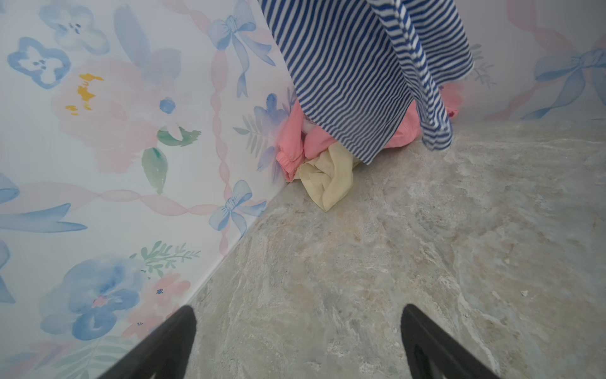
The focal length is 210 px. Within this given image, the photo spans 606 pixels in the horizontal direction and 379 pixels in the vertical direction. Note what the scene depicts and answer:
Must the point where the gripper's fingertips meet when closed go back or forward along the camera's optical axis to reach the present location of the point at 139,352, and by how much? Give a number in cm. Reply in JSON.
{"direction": "back", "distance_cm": 2.8}

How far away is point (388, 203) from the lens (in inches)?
17.97

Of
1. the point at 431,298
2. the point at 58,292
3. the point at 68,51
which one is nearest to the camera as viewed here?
the point at 431,298

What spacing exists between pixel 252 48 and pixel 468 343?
27.04 inches

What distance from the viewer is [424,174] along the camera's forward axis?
0.470 meters

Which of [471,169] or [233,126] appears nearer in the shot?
[471,169]

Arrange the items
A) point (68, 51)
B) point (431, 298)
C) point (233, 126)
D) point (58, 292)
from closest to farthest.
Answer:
1. point (431, 298)
2. point (68, 51)
3. point (58, 292)
4. point (233, 126)

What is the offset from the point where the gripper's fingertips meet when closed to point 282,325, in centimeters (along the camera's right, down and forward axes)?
(-2.7, 16.6, 27.7)

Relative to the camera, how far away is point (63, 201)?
0.356 meters

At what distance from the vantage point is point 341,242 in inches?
17.21

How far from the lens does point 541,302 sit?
0.261 meters

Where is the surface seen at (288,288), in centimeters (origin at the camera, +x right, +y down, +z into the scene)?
(-2.1, 17.4, 41.6)

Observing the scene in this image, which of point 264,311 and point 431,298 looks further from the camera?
point 264,311

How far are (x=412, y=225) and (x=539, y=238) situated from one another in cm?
16.4

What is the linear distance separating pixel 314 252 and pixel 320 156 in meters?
0.242

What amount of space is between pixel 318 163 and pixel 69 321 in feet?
1.906

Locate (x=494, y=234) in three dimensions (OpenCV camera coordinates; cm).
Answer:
(30.8, 6.1, 33.3)

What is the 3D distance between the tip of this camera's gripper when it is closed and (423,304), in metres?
0.299

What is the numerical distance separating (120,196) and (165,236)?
116 mm

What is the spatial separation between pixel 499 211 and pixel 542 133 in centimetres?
21.5

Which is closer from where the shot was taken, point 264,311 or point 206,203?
point 264,311

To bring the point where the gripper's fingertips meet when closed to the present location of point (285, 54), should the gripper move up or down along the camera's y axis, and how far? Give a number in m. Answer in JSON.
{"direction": "up", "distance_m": 0.159}

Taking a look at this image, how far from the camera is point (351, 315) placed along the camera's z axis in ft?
1.111

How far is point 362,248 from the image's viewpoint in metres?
0.409

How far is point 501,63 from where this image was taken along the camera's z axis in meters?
0.474

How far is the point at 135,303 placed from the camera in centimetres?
44.7

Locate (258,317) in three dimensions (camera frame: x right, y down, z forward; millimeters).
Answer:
(-77, 219, 401)
